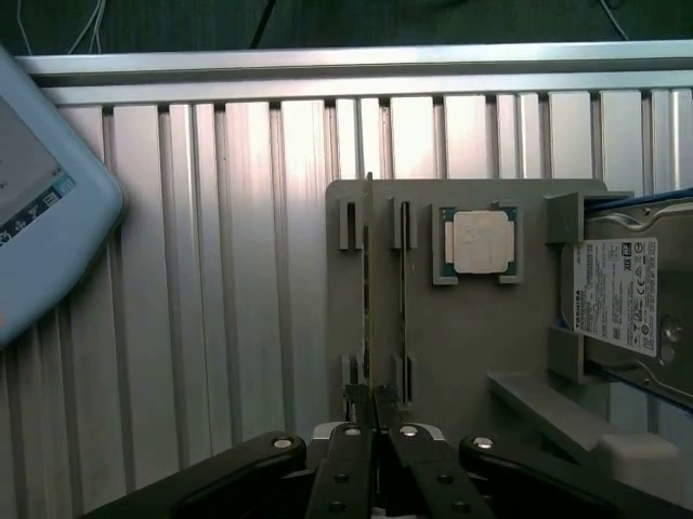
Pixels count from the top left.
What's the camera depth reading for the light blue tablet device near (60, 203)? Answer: About 27.1 cm.
